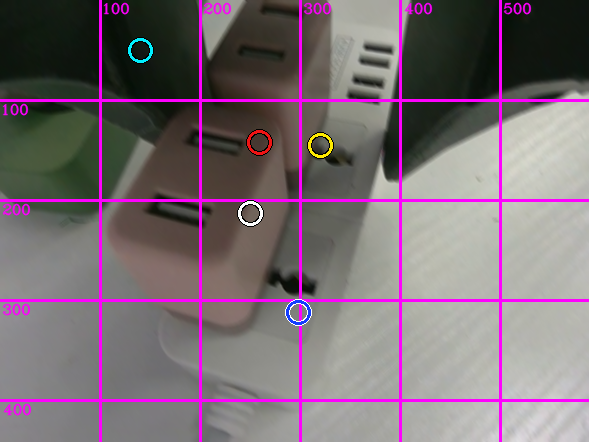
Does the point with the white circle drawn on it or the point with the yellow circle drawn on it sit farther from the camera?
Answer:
point with the yellow circle drawn on it
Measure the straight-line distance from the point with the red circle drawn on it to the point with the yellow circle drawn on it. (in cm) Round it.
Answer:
6
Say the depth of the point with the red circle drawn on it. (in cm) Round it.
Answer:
9
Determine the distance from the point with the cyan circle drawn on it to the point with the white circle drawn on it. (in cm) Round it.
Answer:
4
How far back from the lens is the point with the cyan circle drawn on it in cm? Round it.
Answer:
7
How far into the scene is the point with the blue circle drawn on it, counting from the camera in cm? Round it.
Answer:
11
